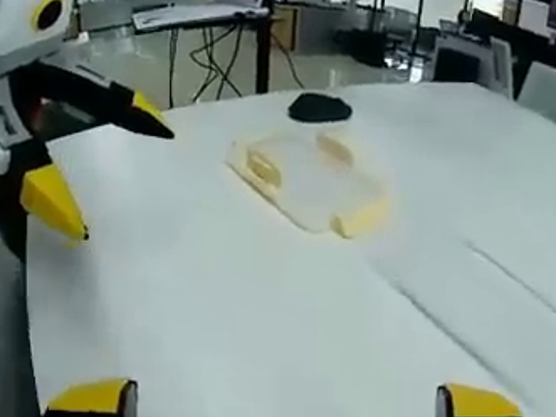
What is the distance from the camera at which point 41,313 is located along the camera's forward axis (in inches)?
8.51

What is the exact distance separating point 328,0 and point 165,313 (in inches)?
217.75

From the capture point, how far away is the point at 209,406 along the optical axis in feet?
0.586

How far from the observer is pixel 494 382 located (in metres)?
0.186

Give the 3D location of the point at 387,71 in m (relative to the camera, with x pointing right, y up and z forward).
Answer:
(1.269, 1.602, 3.783)

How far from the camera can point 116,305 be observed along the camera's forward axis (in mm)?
233

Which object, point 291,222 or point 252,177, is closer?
point 291,222

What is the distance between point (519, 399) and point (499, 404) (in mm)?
159

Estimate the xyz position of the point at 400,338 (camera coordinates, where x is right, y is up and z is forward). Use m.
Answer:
(0.084, -0.089, 0.220)

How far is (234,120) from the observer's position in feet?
1.685

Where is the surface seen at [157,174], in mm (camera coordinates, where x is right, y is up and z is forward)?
(-136, 39, 383)

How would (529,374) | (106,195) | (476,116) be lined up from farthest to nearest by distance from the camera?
(476,116), (106,195), (529,374)

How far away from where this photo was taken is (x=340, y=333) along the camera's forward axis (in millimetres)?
224

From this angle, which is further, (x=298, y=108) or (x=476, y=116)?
(x=476, y=116)

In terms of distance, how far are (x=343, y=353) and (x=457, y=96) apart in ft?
2.394

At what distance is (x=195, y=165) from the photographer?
1.310 feet

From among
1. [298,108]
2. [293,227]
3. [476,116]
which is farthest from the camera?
[476,116]

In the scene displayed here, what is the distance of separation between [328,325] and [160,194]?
216mm

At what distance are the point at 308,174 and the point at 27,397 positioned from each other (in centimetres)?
33.4

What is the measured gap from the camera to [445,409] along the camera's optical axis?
3.16 inches

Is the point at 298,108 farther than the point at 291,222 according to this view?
Yes

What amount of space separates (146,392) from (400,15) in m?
5.181

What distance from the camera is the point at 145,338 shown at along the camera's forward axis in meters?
0.213
